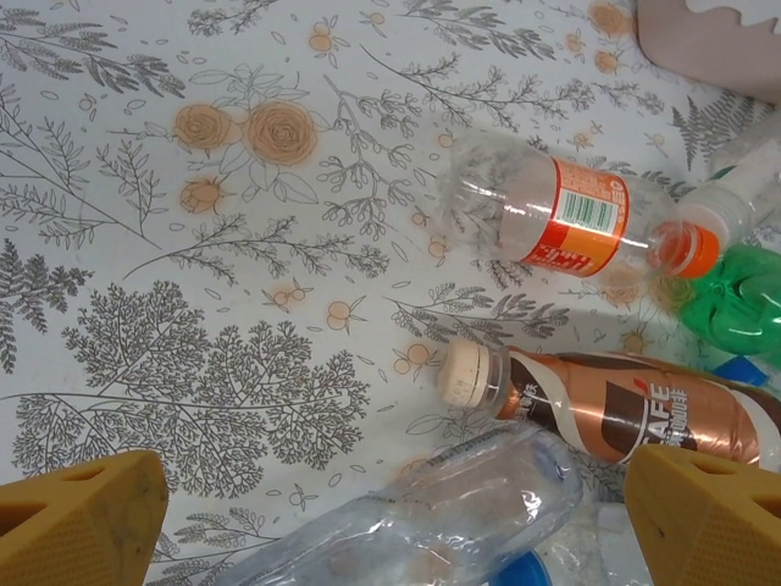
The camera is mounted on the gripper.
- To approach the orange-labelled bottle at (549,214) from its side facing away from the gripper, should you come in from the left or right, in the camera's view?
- Right
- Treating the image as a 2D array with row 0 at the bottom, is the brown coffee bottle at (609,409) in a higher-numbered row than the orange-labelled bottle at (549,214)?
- No
